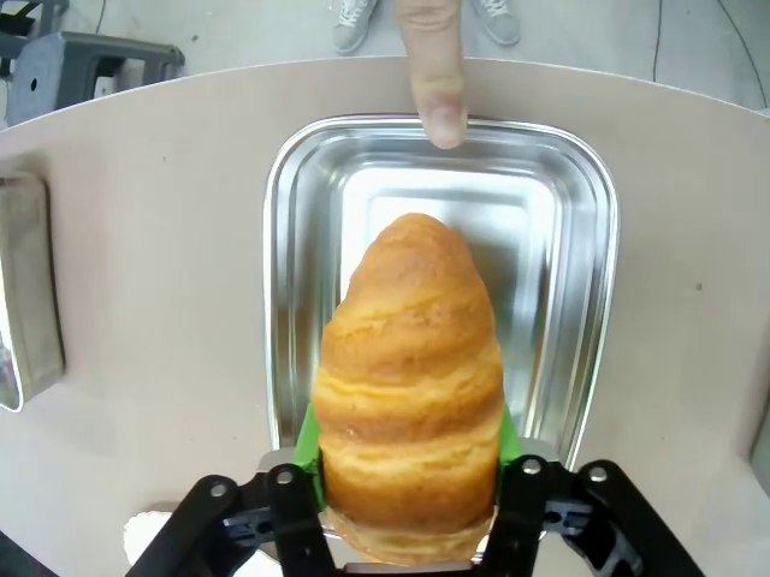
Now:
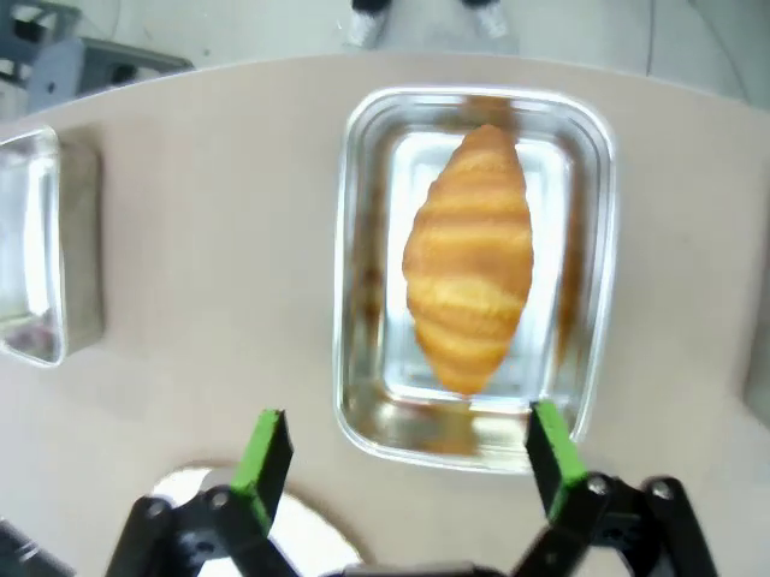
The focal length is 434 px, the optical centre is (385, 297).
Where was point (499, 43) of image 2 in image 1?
[499, 21]
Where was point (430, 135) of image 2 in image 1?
[391, 165]
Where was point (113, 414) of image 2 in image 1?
[85, 446]
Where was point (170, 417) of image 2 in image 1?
[137, 456]
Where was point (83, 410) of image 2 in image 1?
[58, 440]
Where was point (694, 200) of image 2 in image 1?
[715, 238]
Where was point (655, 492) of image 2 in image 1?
on the gripper
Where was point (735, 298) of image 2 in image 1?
[752, 351]
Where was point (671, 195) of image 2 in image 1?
[688, 233]
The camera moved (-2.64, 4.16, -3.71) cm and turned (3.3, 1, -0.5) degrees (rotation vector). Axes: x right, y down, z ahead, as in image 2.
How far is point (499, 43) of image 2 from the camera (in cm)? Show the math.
In image 1: (499, 21)
Lens distortion: too large to triangulate
Depth by eye ≈ 94.4 cm
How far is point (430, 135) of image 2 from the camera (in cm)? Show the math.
In image 1: (391, 165)
Lens distortion: too large to triangulate
Depth by eye ≈ 23.2 cm
